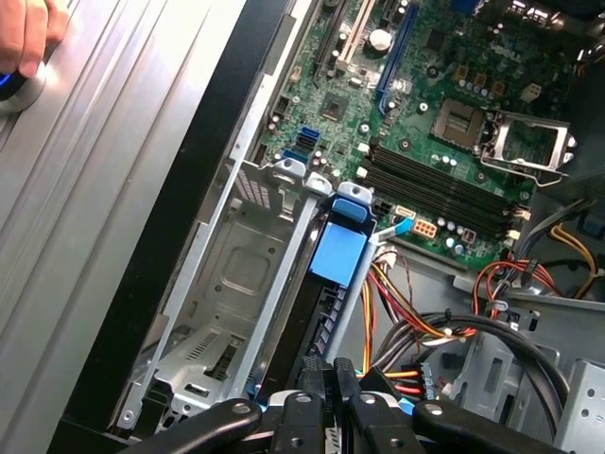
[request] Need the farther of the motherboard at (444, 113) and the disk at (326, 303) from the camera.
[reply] The motherboard is deeper.
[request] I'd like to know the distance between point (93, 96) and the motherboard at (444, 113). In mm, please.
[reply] About 326 mm apart.
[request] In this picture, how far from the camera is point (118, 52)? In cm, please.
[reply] 34.9 cm from the camera.
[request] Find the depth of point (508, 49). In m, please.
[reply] I'd say 0.355 m.
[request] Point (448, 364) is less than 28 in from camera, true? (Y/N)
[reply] Y
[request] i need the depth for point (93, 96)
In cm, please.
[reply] Somewhere near 34.4 cm.
